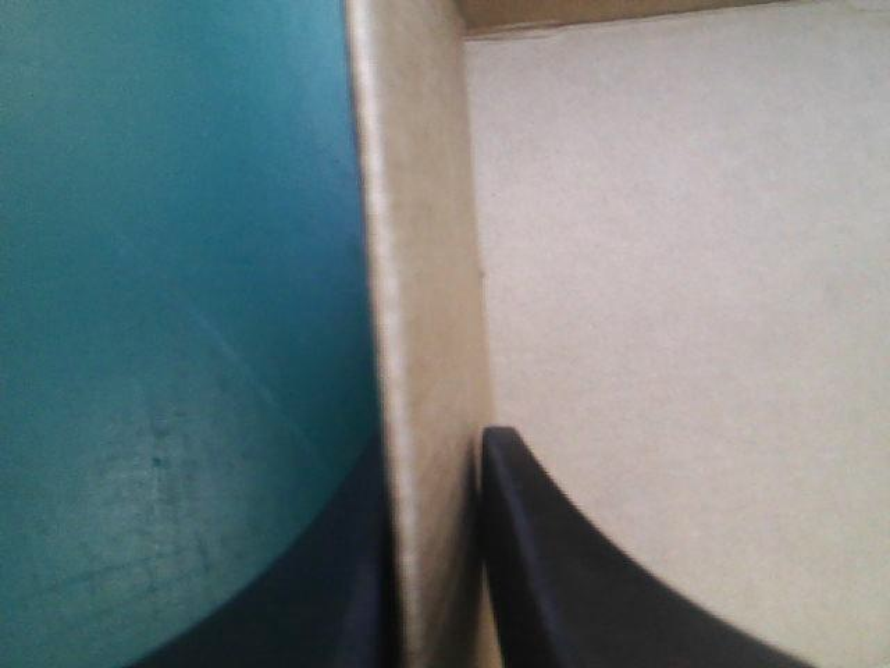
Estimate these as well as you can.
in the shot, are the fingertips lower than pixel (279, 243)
Yes.
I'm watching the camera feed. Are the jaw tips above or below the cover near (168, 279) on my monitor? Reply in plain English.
The jaw tips appear below the cover near (168, 279) in the 2D image.
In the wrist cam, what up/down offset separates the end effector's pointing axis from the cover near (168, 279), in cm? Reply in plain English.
Measured in the wrist cam image, the cover near (168, 279)'s vertical distance from the end effector's aim line is 0.9 centimeters up.
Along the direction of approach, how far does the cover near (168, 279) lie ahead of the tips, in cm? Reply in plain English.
Only counting the approach direction, the cover near (168, 279) is forward of the fingertip plane by 8.3 centimeters.
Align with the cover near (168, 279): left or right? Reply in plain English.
Horizontally, the cover near (168, 279) is offset from the gripper to the left.
